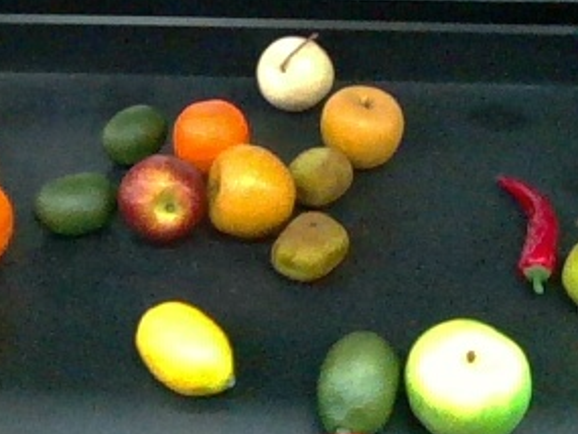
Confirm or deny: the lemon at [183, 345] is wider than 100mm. no
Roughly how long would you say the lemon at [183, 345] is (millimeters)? I'd put the lemon at [183, 345] at 86mm.
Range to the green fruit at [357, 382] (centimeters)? Approximately 57.0cm.
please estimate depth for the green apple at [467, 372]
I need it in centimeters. 55.7cm.
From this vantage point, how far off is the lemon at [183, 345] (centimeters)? It's about 60.4cm away.
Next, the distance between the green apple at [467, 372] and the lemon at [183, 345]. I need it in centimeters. Just about 20.2cm.
